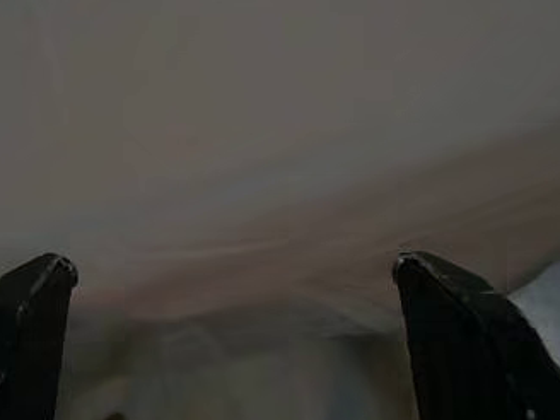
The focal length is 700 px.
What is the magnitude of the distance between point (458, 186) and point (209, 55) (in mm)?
114

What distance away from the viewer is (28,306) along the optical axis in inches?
3.38

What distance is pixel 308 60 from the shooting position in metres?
0.279

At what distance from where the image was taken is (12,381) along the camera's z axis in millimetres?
79

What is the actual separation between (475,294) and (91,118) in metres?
0.213

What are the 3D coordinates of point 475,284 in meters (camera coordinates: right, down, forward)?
(0.026, 0.010, 0.098)

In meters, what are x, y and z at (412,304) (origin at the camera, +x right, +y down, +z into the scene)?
(0.020, 0.014, 0.110)

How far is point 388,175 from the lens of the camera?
0.918ft

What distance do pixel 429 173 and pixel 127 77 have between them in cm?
12.7

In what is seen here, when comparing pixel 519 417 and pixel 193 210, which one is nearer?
pixel 519 417

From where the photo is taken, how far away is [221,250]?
27.4 centimetres

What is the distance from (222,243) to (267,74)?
0.069 m

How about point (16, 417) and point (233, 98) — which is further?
point (233, 98)

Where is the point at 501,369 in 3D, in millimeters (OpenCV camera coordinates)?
(24, 18, 82)

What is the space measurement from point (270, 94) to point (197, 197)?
0.050 meters

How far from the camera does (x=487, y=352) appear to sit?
8.5 cm

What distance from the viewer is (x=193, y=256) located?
0.273 meters

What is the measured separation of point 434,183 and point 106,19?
0.152 m

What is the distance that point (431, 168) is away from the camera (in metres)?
0.283

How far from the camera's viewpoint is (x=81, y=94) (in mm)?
279

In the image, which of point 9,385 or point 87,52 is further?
point 87,52
